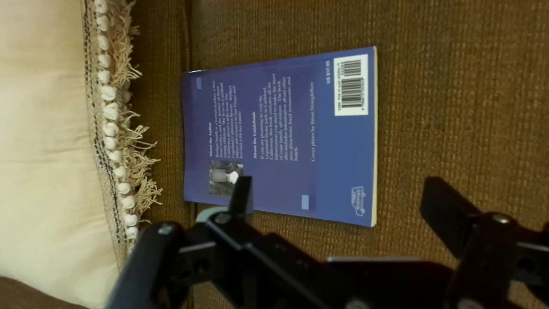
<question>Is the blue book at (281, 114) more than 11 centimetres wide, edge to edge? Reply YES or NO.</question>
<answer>YES</answer>
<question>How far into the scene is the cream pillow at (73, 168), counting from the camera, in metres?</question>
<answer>0.335 metres</answer>
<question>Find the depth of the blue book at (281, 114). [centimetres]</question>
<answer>32.0 centimetres</answer>
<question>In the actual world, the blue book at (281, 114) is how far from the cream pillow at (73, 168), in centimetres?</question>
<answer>22.8 centimetres</answer>
